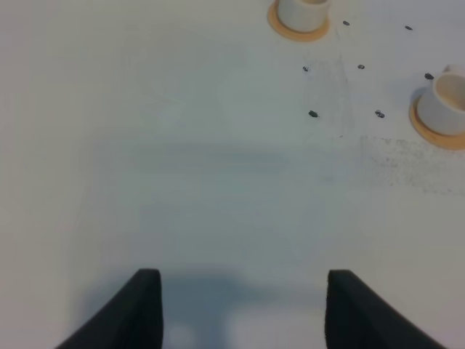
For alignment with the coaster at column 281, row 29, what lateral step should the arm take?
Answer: Right by 4.7cm.
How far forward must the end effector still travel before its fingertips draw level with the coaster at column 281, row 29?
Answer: 40.1cm.
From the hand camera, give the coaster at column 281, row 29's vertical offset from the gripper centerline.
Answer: Up by 3.5cm.
